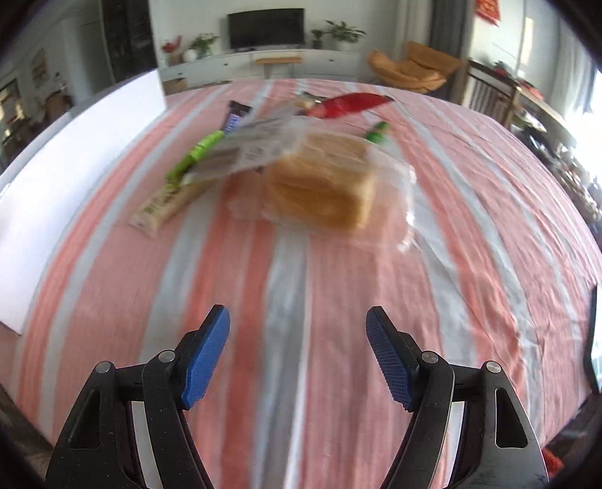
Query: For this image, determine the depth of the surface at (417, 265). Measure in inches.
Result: 6.3 inches
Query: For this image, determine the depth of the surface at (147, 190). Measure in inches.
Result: 8.4 inches
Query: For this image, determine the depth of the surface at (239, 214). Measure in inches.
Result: 7.4 inches
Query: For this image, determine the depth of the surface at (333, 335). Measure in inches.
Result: 5.1 inches
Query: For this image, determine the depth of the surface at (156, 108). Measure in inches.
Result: 13.5 inches
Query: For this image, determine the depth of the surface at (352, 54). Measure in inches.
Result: 76.3 inches
